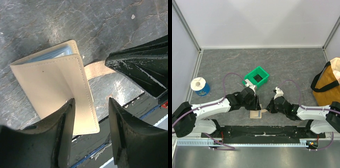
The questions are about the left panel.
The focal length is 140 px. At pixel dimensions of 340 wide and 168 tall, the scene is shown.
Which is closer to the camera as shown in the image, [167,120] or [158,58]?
[158,58]

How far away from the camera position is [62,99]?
15.6cm

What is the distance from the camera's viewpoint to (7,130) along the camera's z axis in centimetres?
3.8

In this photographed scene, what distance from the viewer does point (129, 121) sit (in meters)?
0.084

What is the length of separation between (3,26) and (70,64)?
0.077 m

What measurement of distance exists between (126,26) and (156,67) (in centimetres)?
8.8

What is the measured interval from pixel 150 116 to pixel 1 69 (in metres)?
0.314

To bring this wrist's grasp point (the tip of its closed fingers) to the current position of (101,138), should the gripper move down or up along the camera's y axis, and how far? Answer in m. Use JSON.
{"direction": "down", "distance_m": 0.086}

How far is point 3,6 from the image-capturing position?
0.134 metres

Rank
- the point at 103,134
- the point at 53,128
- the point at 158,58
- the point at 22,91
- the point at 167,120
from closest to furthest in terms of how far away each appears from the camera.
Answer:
the point at 53,128 → the point at 158,58 → the point at 22,91 → the point at 103,134 → the point at 167,120

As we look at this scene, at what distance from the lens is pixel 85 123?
165 millimetres

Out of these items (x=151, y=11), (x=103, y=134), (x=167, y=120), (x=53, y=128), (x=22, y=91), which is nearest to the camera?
(x=53, y=128)

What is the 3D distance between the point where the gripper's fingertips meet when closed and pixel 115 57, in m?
0.064

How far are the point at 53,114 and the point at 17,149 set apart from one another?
0.188ft

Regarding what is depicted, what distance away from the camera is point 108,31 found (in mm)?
192

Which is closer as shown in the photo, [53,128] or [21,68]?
[53,128]

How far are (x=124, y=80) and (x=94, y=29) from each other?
105mm

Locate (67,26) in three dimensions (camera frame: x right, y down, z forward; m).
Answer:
(-0.020, -0.069, 0.165)

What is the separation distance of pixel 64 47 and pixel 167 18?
0.196 metres

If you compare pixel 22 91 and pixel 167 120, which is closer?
pixel 22 91

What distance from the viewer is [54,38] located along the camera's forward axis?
16.4 centimetres

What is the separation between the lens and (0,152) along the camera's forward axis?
3.5 cm

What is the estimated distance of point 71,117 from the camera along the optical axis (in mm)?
118

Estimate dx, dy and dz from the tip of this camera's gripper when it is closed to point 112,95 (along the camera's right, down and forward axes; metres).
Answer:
(0.041, -0.001, 0.091)

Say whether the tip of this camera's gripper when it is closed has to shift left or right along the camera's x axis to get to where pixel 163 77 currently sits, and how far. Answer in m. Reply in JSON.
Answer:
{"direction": "right", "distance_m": 0.084}

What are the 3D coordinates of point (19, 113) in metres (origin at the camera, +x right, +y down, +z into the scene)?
(-0.082, 0.037, 0.178)

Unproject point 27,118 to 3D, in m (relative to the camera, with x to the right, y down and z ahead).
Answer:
(-0.075, 0.046, 0.186)
